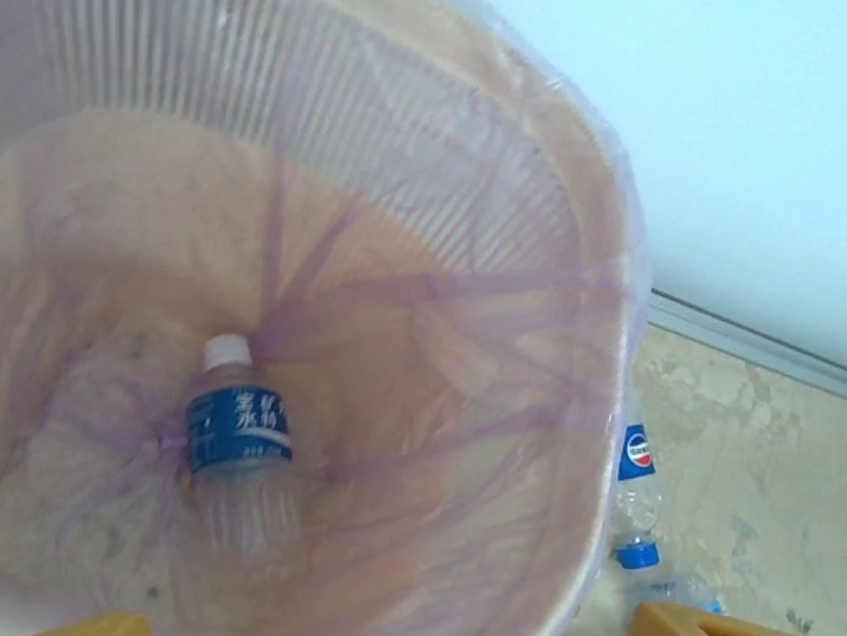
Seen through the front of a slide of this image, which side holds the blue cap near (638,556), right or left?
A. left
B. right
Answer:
B. right
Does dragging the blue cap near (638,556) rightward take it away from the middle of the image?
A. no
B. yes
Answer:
B. yes
